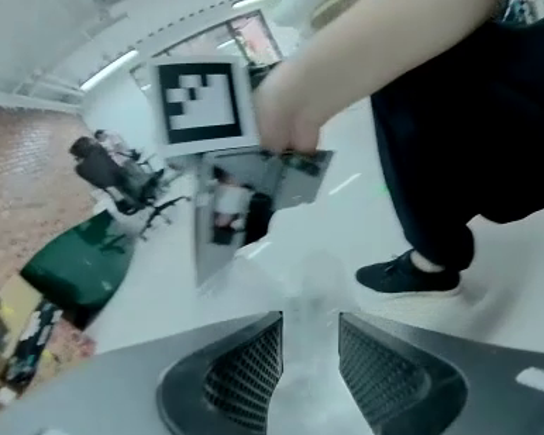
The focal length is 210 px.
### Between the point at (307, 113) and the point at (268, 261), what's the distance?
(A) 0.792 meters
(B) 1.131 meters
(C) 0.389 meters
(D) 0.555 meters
(A)

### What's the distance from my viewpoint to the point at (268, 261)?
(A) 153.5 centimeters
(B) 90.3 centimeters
(B)

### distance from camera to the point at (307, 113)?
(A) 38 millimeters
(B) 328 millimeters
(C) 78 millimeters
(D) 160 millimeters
(D)

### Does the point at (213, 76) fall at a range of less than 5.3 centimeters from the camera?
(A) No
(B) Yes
(A)

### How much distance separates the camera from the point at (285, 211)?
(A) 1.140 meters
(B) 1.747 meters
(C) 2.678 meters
(A)

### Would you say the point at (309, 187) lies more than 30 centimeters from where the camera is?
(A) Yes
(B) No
(B)

